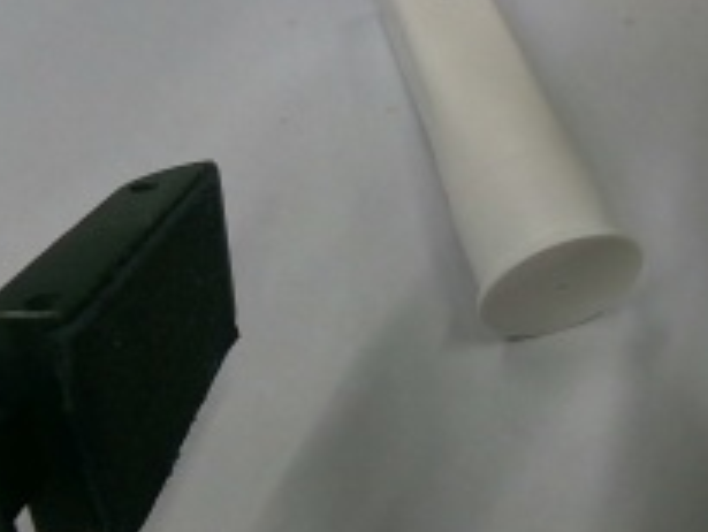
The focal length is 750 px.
[request] Where along the depth axis is the white tube at 509,139, counting from the camera, in cm?
[reply] 11.5
[request] Could you estimate how far the point at 405,271 is from the camera, in cm?
[reply] 13.4
[request] Depth estimate for the point at 419,32, please. I need it in cm.
[reply] 13.5
[request] Tell me which of the point at 371,354 and the point at 278,105 sits nearer to the lens.
[reply] point at 371,354
[request] Give me the range from the camera to the point at 512,212. I need it in cm.
[reply] 10.9
